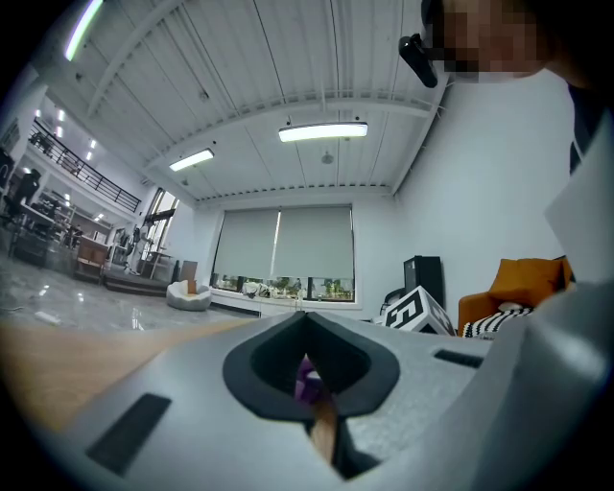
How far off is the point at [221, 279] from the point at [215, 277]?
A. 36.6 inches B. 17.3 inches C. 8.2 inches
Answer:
C.
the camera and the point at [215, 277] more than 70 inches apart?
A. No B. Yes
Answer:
B.
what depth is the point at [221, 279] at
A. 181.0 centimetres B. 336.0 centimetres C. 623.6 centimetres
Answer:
B.
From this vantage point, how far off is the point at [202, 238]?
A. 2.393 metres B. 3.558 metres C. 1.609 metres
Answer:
B.
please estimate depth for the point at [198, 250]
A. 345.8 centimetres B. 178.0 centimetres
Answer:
A.
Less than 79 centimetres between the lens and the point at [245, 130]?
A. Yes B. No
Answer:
B.
